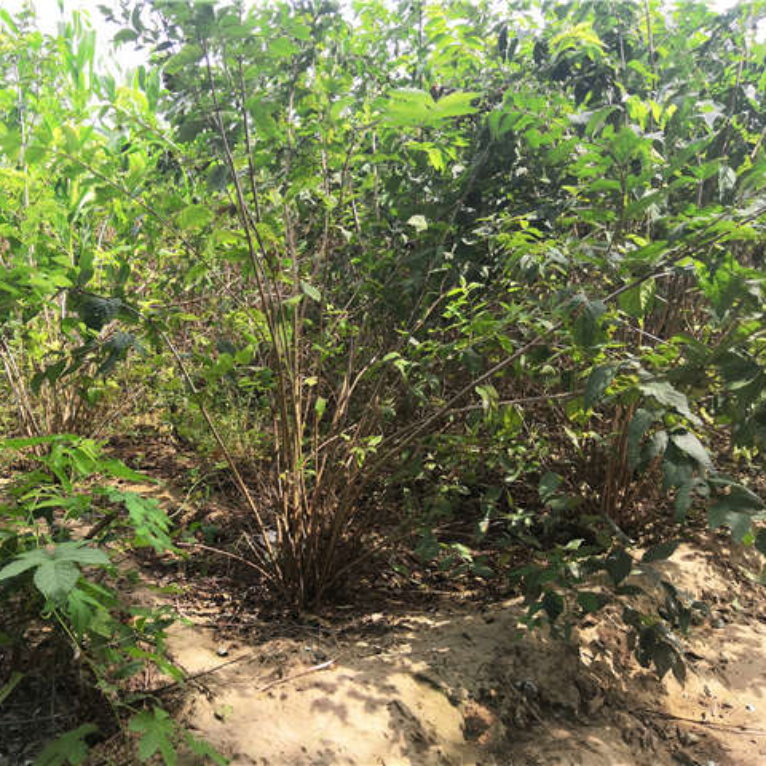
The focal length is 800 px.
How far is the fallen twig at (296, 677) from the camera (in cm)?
172.1
